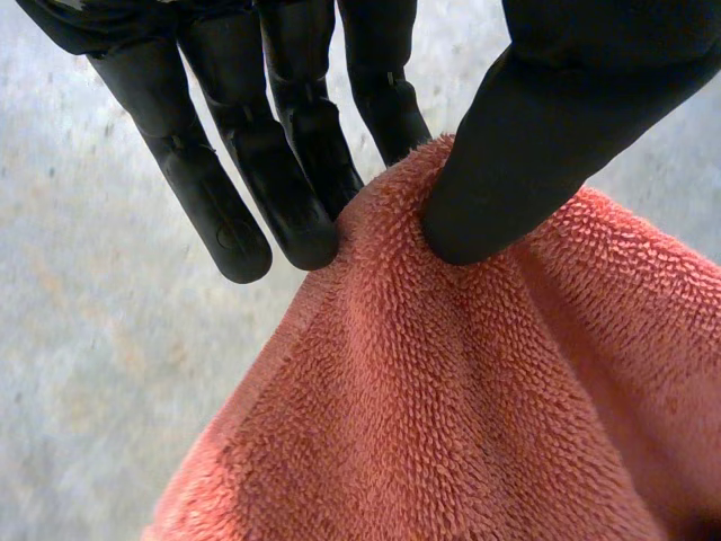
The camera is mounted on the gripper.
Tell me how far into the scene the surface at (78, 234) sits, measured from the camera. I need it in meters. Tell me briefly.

Close to 0.643 m.

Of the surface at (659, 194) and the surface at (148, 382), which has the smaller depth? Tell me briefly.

The surface at (148, 382) is nearer.

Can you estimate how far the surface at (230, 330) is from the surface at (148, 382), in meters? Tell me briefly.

My estimate is 0.132 m.

